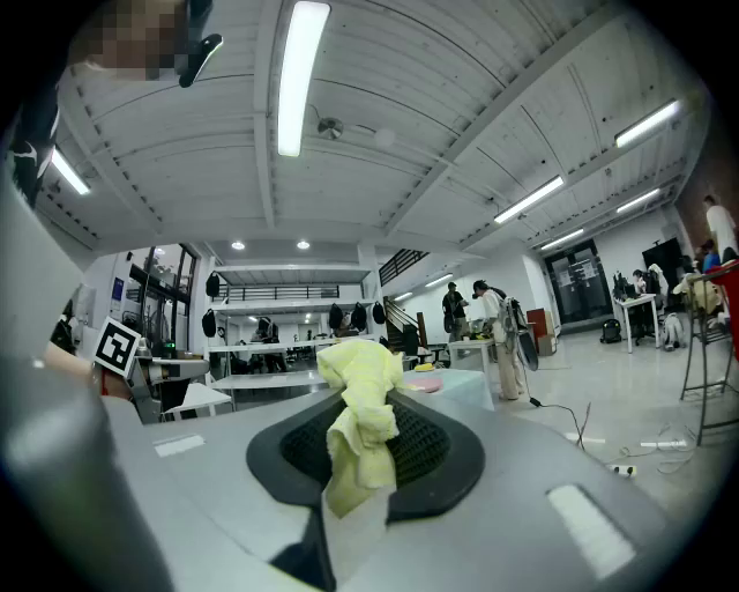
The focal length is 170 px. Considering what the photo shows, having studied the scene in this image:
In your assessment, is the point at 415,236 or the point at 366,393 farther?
the point at 415,236

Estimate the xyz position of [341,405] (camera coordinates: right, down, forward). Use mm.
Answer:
(-15, 57, 85)

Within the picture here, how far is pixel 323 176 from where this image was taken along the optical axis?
193.1 centimetres

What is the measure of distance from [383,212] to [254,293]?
2.52 meters

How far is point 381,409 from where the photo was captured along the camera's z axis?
0.08 meters

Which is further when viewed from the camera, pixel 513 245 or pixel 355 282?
pixel 513 245

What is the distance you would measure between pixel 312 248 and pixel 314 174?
1596 millimetres

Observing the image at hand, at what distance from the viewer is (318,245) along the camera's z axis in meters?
3.25

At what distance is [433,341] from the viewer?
597.0 cm

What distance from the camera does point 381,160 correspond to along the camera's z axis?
5.887 ft

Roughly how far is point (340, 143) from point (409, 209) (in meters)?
1.39

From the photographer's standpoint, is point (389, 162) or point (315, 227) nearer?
point (389, 162)

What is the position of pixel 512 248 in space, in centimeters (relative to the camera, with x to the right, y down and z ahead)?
(388.3, -139.0, 384.7)

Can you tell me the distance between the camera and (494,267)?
14.201 ft

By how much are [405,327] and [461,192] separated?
2.45 meters

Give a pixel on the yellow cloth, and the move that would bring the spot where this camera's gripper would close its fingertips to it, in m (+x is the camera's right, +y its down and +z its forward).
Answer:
(360,407), offset (0.003, 0.001, -0.027)

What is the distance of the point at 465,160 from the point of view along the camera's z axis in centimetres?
178.2

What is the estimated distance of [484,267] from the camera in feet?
15.12
